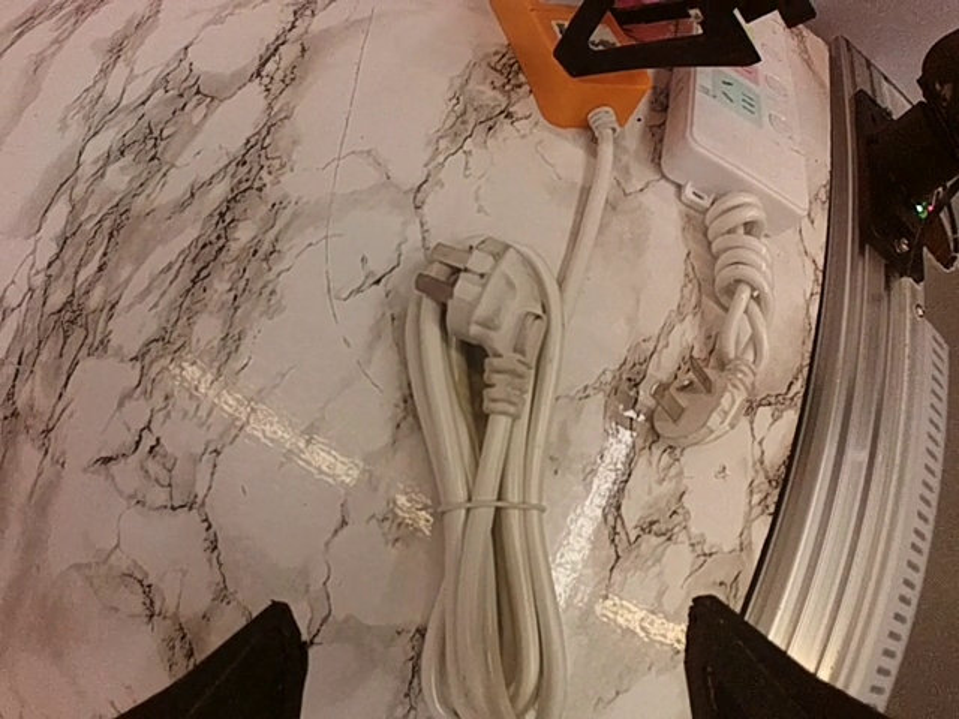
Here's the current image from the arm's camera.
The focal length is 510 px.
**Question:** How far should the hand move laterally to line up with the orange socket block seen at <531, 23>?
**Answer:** right: 1.9 centimetres

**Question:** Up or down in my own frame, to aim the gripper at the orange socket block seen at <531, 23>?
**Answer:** up

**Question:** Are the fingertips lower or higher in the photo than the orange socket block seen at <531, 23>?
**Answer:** lower

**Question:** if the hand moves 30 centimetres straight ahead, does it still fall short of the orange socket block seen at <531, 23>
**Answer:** no

